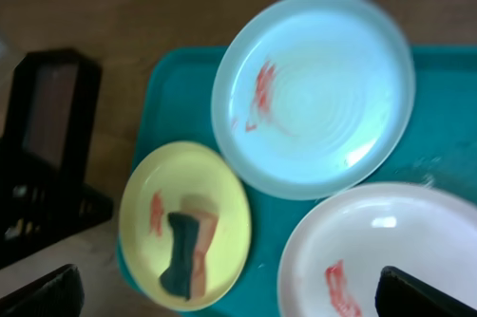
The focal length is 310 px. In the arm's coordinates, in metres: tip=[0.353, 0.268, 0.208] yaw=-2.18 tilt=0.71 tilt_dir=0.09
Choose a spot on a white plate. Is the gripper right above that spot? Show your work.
White plate: pixel (314, 89)
Where the gripper would land: (341, 227)
Gap right in the image ≈ -0.021 m
Gap up in the image ≈ 0.130 m
Image right, in the arm's axes = (cos(yaw), sin(yaw)) = (cos(-2.18), sin(-2.18)) = (-0.572, -0.820)
Image up, in the arm's axes = (-sin(yaw), cos(yaw)) = (0.820, -0.572)
Move = gap right · image right + gap up · image up = -0.021 · (-0.572, -0.820) + 0.130 · (0.820, -0.572) = (0.119, -0.057) m
Goal = tip + move = (0.353, 0.268) + (0.119, -0.057) = (0.472, 0.211) m
Length of the move = √(0.119² + (-0.057)²) = 0.132 m
Lined up (within 0.02 m)? 0.132 ≥ 0.02, so no
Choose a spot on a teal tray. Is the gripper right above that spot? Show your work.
Teal tray: pixel (464, 152)
Where the gripper would land: (341, 227)
Gap right in the image ≈ 0.093 m
Gap up in the image ≈ 0.062 m
Image right, in the arm's axes = (cos(yaw), sin(yaw)) = (cos(-2.18), sin(-2.18)) = (-0.572, -0.820)
Image up, in the arm's axes = (-sin(yaw), cos(yaw)) = (0.820, -0.572)
Move = gap right · image right + gap up · image up = 0.093 · (-0.572, -0.820) + 0.062 · (0.820, -0.572) = (-0.002, -0.112) m
Goal = tip + move = (0.353, 0.268) + (-0.002, -0.112) = (0.351, 0.156) m
Length of the move = √((-0.002)² + (-0.112)²) = 0.112 m
Lined up (within 0.02 m)? 0.112 ≥ 0.02, so no
